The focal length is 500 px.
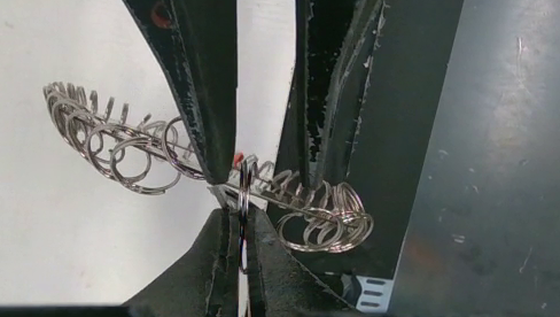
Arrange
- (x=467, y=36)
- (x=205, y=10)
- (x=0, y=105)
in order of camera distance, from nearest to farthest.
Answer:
(x=205, y=10)
(x=0, y=105)
(x=467, y=36)

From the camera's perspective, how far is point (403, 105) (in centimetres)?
42.3

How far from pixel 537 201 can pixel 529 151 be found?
1.89 inches

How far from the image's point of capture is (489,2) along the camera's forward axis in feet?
1.385

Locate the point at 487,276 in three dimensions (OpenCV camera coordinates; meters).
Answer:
(0.189, 0.108, 0.465)

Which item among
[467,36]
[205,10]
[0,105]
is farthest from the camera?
[467,36]

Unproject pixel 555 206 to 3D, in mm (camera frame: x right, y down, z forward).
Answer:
(249, 43, 464)

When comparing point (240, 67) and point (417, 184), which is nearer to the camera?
point (240, 67)

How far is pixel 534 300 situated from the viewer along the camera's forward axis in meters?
0.479

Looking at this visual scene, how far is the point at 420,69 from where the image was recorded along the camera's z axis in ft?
1.378

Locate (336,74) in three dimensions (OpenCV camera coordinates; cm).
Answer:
(1.0, -1.6, 9.5)

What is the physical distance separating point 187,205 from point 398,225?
18.4cm

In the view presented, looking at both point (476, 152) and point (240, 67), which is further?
point (476, 152)

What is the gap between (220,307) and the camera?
0.260 feet

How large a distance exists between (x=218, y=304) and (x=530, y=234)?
45.4cm

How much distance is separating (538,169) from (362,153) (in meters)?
0.164

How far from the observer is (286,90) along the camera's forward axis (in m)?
0.405

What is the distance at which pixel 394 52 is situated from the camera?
1.359ft

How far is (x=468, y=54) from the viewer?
426 millimetres

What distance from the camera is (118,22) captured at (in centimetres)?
37.2

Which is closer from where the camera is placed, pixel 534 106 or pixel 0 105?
pixel 0 105

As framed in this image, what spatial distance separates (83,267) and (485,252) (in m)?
0.354

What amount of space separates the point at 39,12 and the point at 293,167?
0.758 feet
